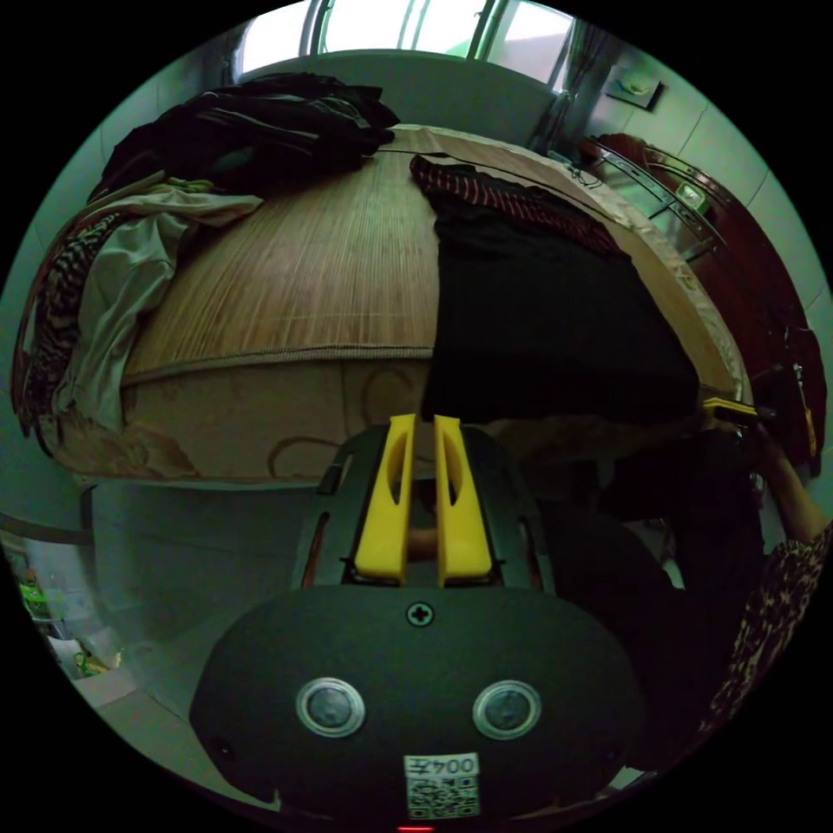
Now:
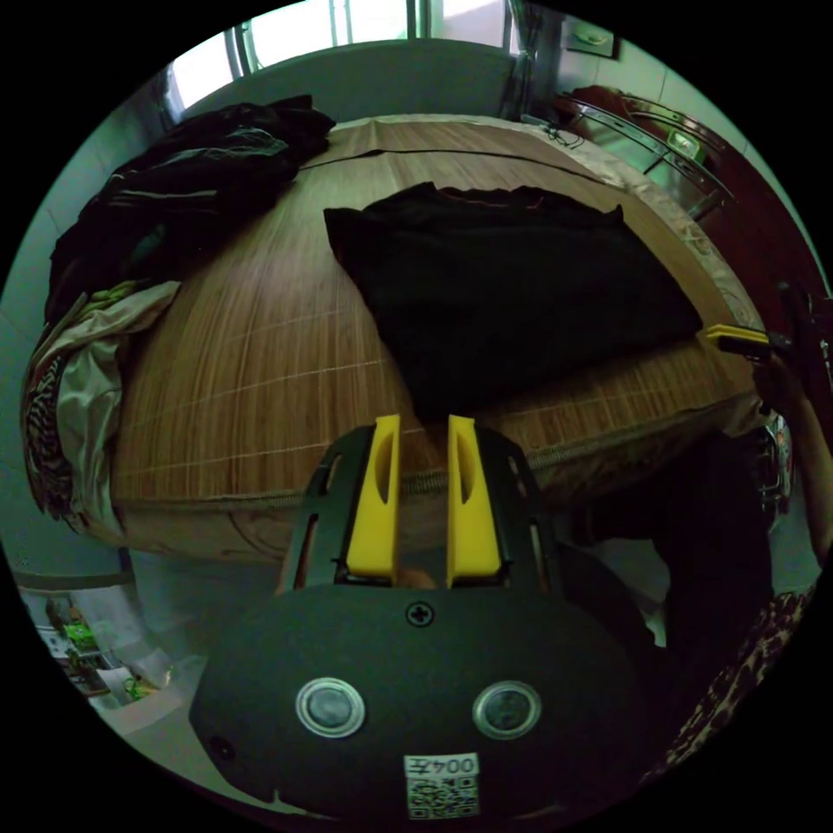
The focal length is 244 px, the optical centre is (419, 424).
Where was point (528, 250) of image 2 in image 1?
[570, 252]
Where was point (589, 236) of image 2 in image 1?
[607, 255]
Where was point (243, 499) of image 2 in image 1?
[372, 348]
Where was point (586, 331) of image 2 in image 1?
[611, 307]
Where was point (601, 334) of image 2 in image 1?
[620, 312]
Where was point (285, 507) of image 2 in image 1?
[423, 358]
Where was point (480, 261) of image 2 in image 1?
[543, 249]
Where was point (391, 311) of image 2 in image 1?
[496, 257]
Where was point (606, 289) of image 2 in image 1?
[620, 289]
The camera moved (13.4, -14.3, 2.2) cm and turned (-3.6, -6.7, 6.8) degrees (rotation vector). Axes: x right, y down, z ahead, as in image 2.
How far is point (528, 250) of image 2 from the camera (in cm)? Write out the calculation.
Match in image 1: (570, 252)
Lens distortion: too large to triangulate
Depth by eye ~ 26.8 cm
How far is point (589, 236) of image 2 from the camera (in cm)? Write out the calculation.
Match in image 1: (607, 255)
Lens distortion: too large to triangulate
Depth by eye ~ 28.9 cm
